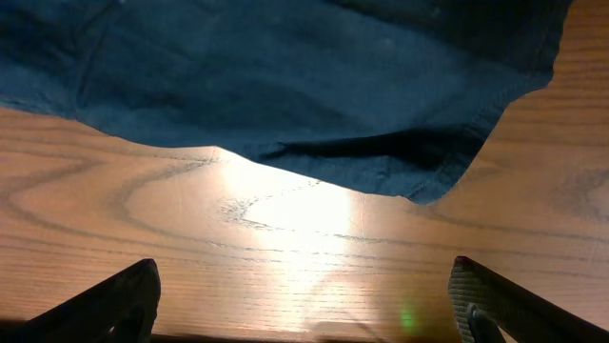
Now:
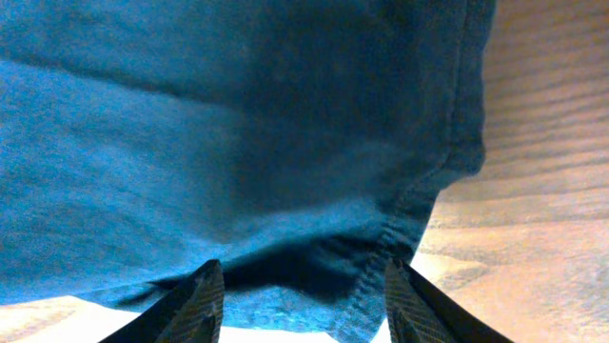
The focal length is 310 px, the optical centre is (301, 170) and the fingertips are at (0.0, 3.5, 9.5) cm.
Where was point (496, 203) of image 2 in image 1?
[518, 126]
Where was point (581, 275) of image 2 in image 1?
[555, 180]
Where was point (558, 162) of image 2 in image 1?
[566, 103]
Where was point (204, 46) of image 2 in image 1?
out of view
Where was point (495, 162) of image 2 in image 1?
[527, 97]
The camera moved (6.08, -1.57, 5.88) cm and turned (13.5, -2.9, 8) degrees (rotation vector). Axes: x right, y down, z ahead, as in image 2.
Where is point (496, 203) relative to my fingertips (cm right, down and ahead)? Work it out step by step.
In image 1: (518, 126)
Lens distortion: small
With the camera's turn undone = (518, 126) rotated by (-13.5, 2.9, -8) degrees = (535, 167)
Parallax in x = 535 − 496 = 39 px
Pixels from centre = 535 − 301 = 234 px
Depth = (focal length × move right − pixels from centre × move ahead) / parallax = (310 × 6.08 − 234 × 5.88) / 39 = (1884.8 − 1375.92) / 39 = 508.88 / 39 = 13.0 cm
Right of the camera = (x − centre x) × depth / focal length = (496 − 301) × 13.0 / 310 = 8.2 cm
Down from the camera = (y − centre y) × depth / focal length = (203 − 170) × 13.0 / 310 = 1.4 cm
Offset = (right, down, depth) − fingertips = (8.2, 1.4, 13.0) − (0.0, 3.5, 9.5) = (8.2, -2.1, 3.5) cm
Would the fingertips close on that exact spot? no
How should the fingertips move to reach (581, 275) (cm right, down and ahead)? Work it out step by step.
In image 1: (555, 180)
Lens distortion: small
With the camera's turn undone = (555, 180) rotated by (-13.5, 2.9, -8) degrees = (593, 217)
Parallax in y = 217 − 275 = -58 px
Pixels from centre = 217 − 170 = 47 px
Depth = (focal length × move down − pixels from centre × move ahead) / parallax = (310 × (-1.57) − 47 × 5.88) / (-58) = (-486.7 − 276.36) / (-58) = -763.06 / (-58) = 13.2 cm
Right of the camera ≈ 12.1 cm
Down from the camera ≈ 4.6 cm
Offset = (right, down, depth) − fingertips = (12.1, 4.6, 13.2) − (0.0, 3.5, 9.5) = (12.1, 1.1, 3.7) cm
Would the fingertips close on that exact spot? no
